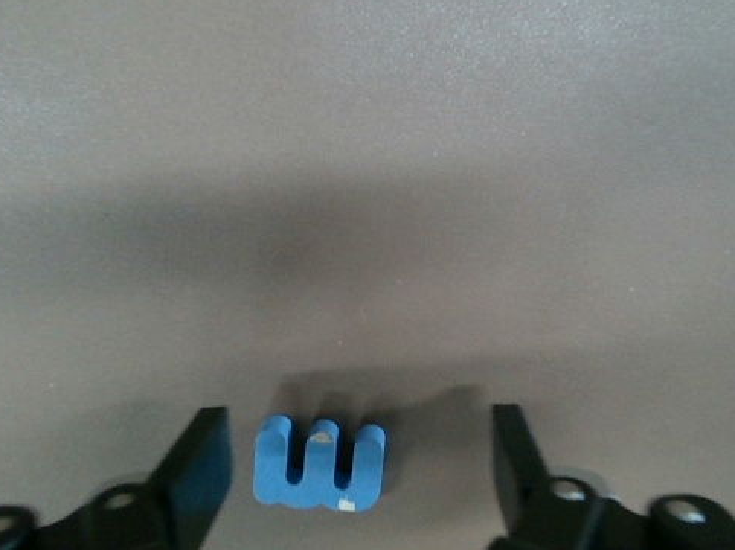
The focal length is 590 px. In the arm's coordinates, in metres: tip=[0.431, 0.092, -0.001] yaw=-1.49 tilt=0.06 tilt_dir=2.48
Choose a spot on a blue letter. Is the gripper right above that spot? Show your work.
Blue letter: pixel (319, 463)
Spot straight below the gripper: (360, 424)
Error right in the picture ≈ -0.012 m
Error up in the picture ≈ -0.009 m
Picture right, in the arm's axes = (cos(yaw), sin(yaw)) = (cos(-1.49), sin(-1.49)) = (0.081, -0.997)
Picture up, in the arm's axes = (-sin(yaw), cos(yaw)) = (0.997, 0.081)
Move = error right × picture right + error up × picture up = -0.012 × (0.081, -0.997) + (-0.009) × (0.997, 0.081) = (-0.010, 0.011) m
Target = tip + move = (0.431, 0.092) + (-0.010, 0.011) = (0.421, 0.103) m
Distance to move = √((-0.010)² + 0.011²) = 0.015 m
Lined up (within 0.02 m)? 0.015 < 0.02, so yes
